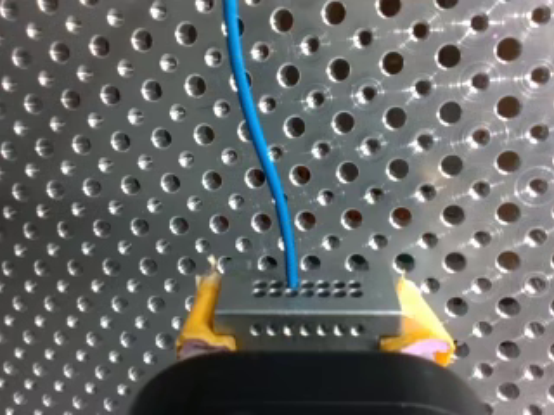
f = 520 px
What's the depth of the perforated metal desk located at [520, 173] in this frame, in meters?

It's about 0.192 m away.

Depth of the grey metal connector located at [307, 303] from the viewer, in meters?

0.113 m.

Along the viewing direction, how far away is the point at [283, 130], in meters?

Roughly 0.213 m.

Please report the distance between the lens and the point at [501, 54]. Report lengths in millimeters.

About 184 mm.

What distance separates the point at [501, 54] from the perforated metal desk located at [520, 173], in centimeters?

Estimated: 4.4 cm.

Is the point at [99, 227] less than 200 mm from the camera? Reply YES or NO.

NO

